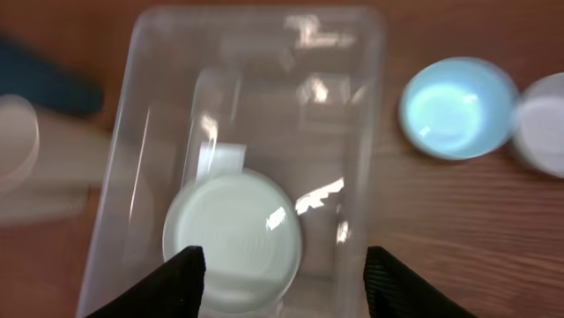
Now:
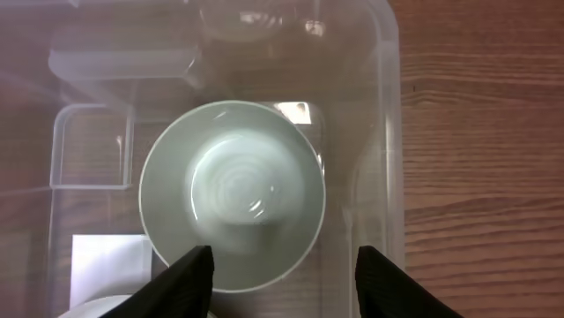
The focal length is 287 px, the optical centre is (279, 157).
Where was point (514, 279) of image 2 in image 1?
[469, 201]
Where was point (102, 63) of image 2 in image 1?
[248, 43]
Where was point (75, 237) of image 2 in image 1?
[202, 144]
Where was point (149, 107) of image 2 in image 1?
[254, 74]
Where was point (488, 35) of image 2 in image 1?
[475, 48]
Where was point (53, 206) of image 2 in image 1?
[191, 126]
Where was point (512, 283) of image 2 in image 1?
[468, 204]
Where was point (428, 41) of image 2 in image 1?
[433, 49]
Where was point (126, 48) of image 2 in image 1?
[263, 36]
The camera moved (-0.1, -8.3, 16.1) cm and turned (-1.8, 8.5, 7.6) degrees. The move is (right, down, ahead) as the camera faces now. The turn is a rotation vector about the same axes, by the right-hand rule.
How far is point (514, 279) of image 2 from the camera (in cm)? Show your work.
Same point in image 1: (469, 201)
Lens distortion: small
Corrected for the turn = (469, 201) rotated by (1.8, -8.5, -7.6) degrees = (416, 168)
Shift in y = 168 - 279 = -111 px
Pixels from centre = 168 - 157 = 11 px
Depth = (focal length * move down - pixels from centre * move ahead) / shift = (287 * (-8.3) - 11 * 16.1) / (-111) = (-2382.1 - 177.1) / (-111) = -2559.2 / (-111) = 23.1 cm
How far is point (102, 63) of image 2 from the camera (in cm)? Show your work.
Same point in image 1: (248, 43)
Lens distortion: small
Corrected for the turn = (248, 43) rotated by (1.8, -8.5, -7.6) degrees = (187, 37)
Shift in x = 187 - 102 = 85 px
Pixels from centre = 187 - 279 = -92 px
Depth = (focal length * move right - pixels from centre * move ahead) / shift = (287 * (-0.1) - (-92) * 16.1) / 85 = (-28.7 - (-1481.2)) / 85 = 1452.5 / 85 = 17.1 cm
